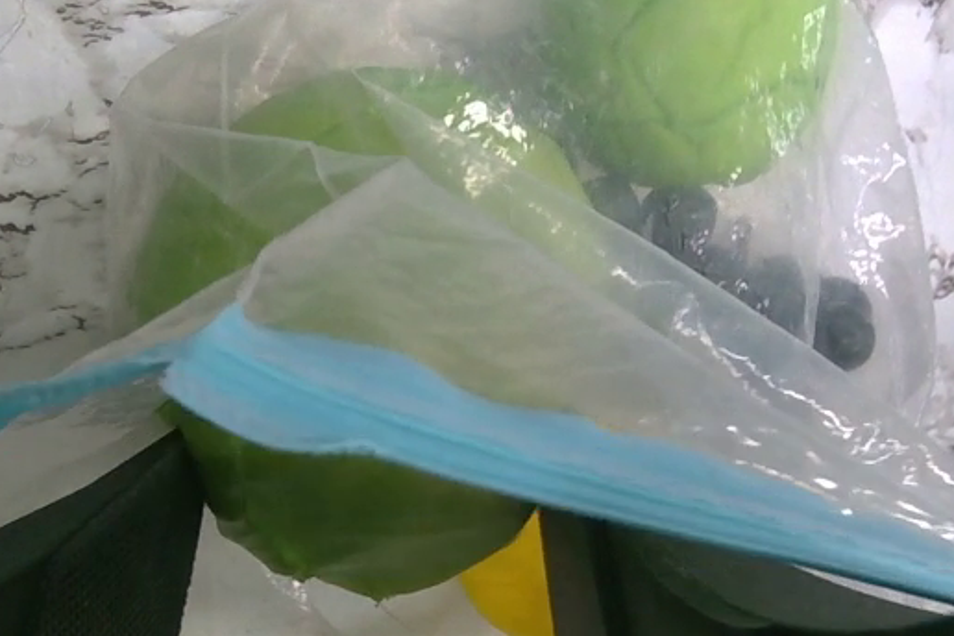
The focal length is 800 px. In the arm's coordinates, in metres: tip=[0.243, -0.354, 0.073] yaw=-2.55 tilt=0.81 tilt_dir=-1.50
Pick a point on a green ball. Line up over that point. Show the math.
Green ball: pixel (688, 23)
Where the gripper would land: (371, 442)
Error right in the picture ≈ 0.076 m
Error up in the picture ≈ 0.080 m
Picture right, in the arm's axes = (cos(yaw), sin(yaw)) = (cos(-2.55), sin(-2.55)) = (-0.830, -0.558)
Picture up, in the arm's axes = (-sin(yaw), cos(yaw)) = (0.558, -0.830)
Move = error right · picture right + error up · picture up = 0.076 · (-0.830, -0.558) + 0.080 · (0.558, -0.830) = (-0.018, -0.109) m
Goal = tip + move = (0.243, -0.354) + (-0.018, -0.109) = (0.225, -0.463) m
Distance to move = √((-0.018)² + (-0.109)²) = 0.110 m
Lined up already (within 0.02 m)? 0.110 ≥ 0.02, so no
